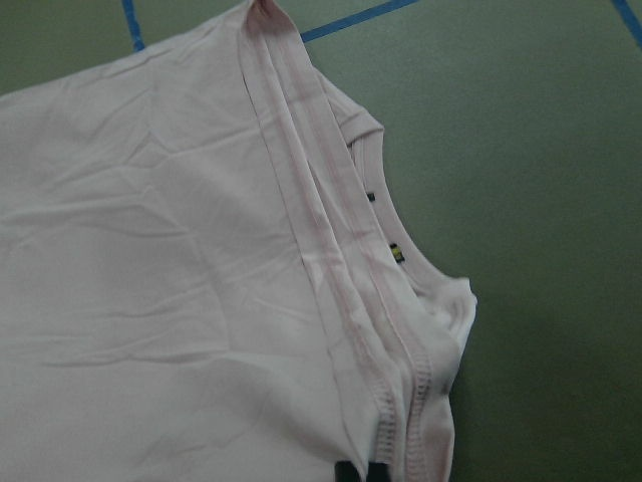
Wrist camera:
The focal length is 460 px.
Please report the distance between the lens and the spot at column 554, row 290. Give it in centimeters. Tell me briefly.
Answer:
Somewhere near 33.3 cm.
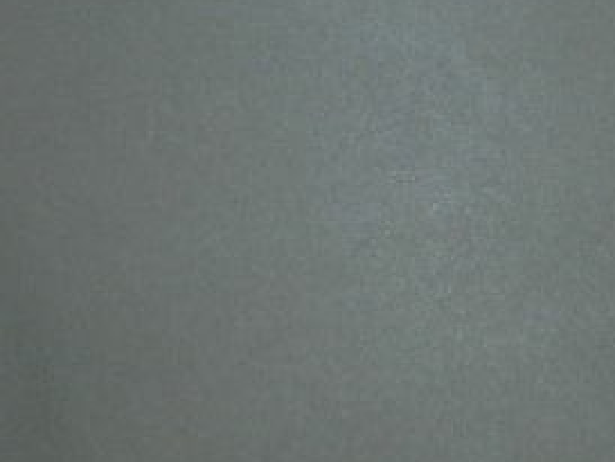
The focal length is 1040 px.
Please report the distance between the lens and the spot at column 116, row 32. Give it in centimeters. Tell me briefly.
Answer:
Somewhere near 33.7 cm.
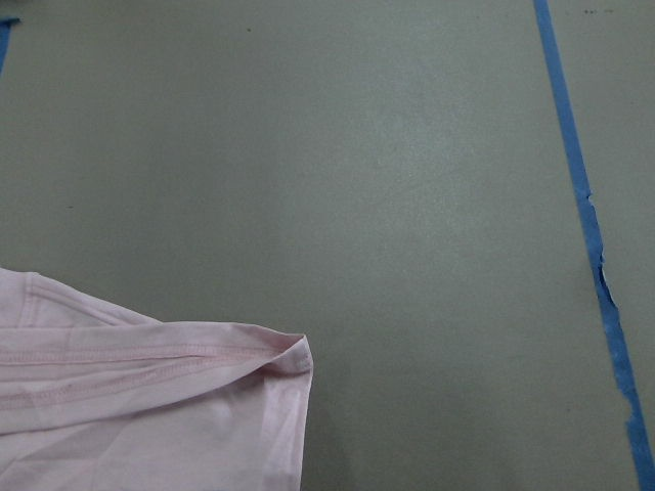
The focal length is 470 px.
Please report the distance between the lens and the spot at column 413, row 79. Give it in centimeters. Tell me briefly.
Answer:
Somewhere near 33.1 cm.
